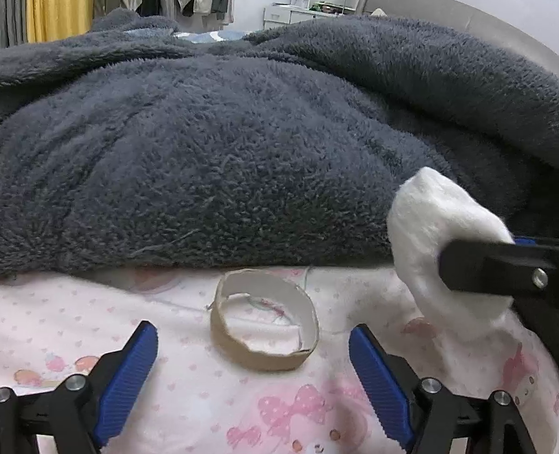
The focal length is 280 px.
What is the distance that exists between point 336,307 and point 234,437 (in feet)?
0.300

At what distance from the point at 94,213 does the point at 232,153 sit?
0.075 m

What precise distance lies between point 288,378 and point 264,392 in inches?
0.54

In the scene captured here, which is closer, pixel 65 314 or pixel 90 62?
pixel 65 314

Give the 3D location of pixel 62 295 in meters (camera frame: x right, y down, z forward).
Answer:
(-0.120, 0.036, 0.121)

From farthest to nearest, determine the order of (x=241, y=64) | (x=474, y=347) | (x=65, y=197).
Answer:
(x=241, y=64)
(x=474, y=347)
(x=65, y=197)

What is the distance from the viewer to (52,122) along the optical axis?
0.117m

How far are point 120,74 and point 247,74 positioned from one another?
0.091 meters

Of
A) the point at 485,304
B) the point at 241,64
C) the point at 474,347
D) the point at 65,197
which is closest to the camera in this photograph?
the point at 485,304

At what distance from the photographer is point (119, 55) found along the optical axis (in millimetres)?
168

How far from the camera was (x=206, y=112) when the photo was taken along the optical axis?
0.141 meters

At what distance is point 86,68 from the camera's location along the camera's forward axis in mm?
149

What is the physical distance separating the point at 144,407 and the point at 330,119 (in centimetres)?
18.8

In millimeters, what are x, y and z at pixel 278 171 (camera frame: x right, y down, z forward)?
(0, -27, 135)

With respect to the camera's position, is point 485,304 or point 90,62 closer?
point 485,304

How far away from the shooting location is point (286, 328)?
13.9 cm

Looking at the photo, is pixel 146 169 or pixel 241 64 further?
pixel 241 64

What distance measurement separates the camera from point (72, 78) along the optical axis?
0.143m

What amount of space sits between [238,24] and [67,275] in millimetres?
2322

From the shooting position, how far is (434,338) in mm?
144

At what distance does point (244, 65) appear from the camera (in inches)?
7.56

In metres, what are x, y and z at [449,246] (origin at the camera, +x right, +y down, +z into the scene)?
(0.060, 0.006, 0.086)

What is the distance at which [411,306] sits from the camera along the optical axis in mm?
165
